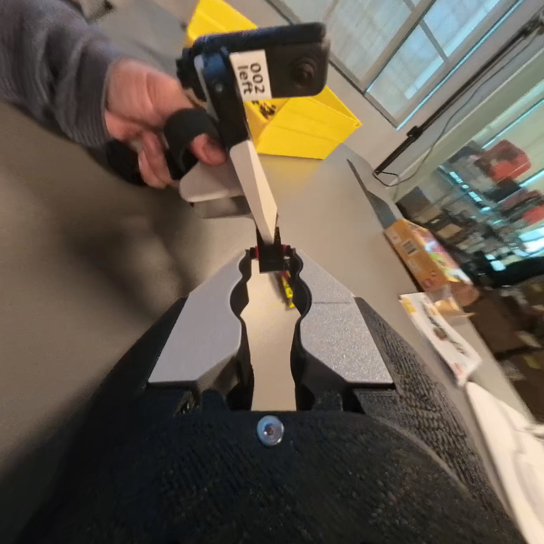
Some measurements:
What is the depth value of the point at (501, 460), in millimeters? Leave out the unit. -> 267
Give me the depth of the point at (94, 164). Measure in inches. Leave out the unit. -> 7.5
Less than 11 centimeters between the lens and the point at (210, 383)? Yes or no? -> yes
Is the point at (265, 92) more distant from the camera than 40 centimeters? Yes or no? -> no
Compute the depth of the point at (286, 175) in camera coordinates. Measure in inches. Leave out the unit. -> 15.3
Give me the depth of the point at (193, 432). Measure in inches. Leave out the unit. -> 2.0
